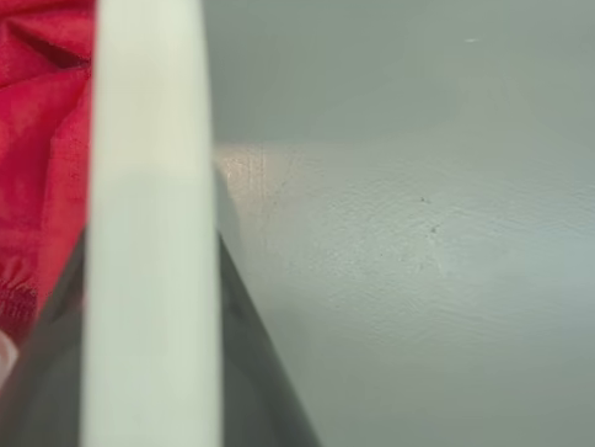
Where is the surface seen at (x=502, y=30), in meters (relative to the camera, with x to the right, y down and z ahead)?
(0.060, -0.058, 0.197)

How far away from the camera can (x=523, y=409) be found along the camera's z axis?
0.630 ft

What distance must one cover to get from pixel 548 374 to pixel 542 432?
0.056 feet

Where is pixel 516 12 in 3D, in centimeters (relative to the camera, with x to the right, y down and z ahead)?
(6.5, -6.4, 19.8)

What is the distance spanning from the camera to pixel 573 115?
0.195 metres

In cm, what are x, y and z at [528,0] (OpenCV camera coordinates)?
(6.8, -6.7, 19.9)

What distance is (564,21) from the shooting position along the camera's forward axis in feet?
0.651

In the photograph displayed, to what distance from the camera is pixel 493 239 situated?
0.630ft

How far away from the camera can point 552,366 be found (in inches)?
7.61

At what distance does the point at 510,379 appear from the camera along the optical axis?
192 mm

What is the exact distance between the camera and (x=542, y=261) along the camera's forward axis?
0.632ft

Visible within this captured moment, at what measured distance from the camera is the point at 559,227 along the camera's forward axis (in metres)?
0.192

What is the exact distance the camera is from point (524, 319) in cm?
19.2
